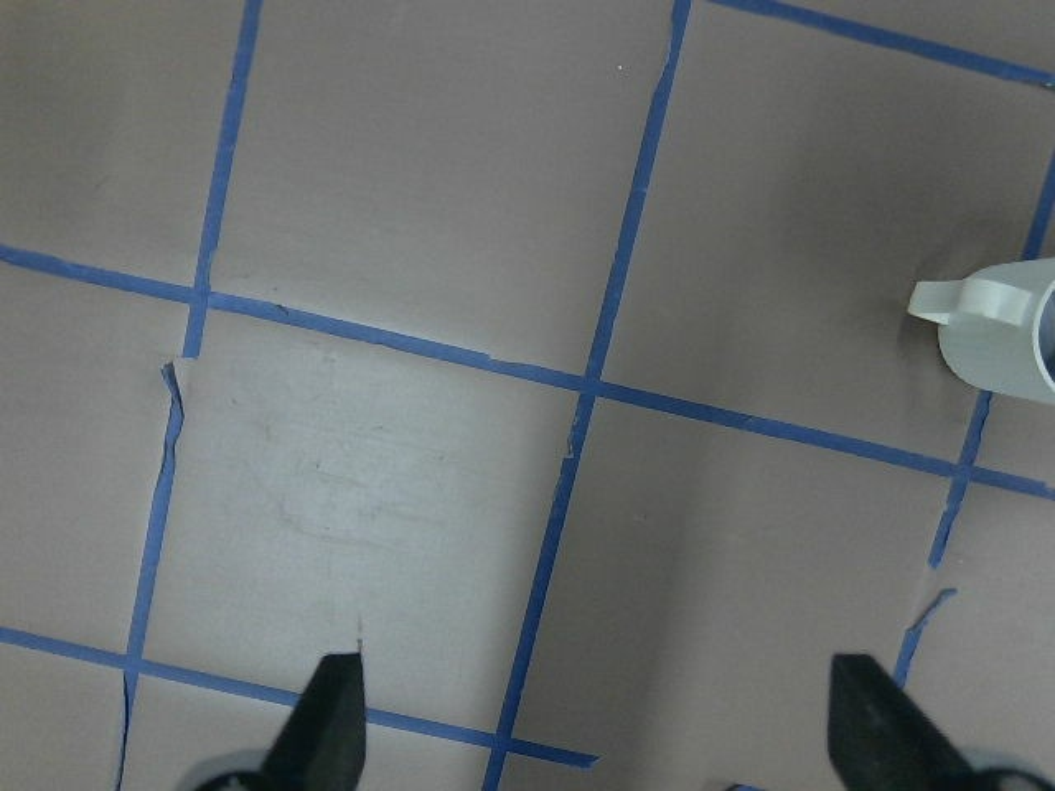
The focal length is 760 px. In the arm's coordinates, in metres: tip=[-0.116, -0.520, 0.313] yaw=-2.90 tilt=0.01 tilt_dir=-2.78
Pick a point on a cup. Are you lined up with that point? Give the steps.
Cup: pixel (996, 322)
Where the gripper would land: (545, 439)
Gap right in the image ≈ 0.233 m
Gap up in the image ≈ 0.070 m
Image right, in the arm's axes = (cos(yaw), sin(yaw)) = (cos(-2.90), sin(-2.90)) = (-0.971, -0.239)
Image up, in the arm's axes = (-sin(yaw), cos(yaw)) = (0.239, -0.971)
Move = gap right × image right + gap up × image up = 0.233 × (-0.971, -0.239) + 0.070 × (0.239, -0.971) = (-0.210, -0.124) m
New position = tip + move = (-0.116, -0.520) + (-0.210, -0.124) = (-0.326, -0.644) m
Length of the move = √((-0.210)² + (-0.124)²) = 0.244 m
Lined up (within 0.02 m)? 0.244 ≥ 0.02, so no
